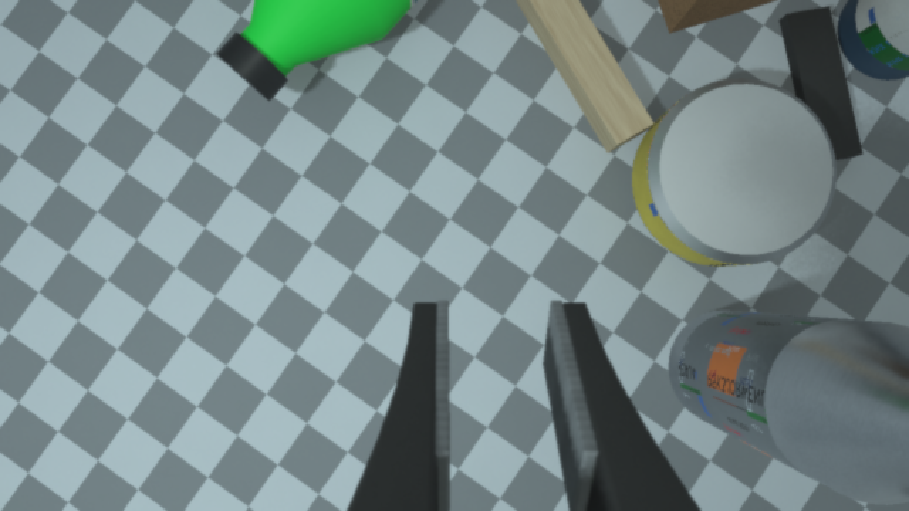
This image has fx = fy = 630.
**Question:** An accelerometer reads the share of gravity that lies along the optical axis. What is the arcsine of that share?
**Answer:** 87 degrees

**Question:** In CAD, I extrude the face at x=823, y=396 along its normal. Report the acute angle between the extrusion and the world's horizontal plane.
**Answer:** 25 degrees

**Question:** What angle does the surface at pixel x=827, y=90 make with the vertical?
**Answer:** 90 degrees

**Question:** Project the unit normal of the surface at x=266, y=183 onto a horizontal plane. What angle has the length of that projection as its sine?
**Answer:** 0 degrees

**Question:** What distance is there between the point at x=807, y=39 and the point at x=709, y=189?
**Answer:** 10.4 centimeters

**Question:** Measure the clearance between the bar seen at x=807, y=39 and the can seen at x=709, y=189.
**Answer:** 0.7 centimeters

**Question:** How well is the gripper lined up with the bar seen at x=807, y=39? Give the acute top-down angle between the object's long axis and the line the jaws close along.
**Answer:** 80 degrees

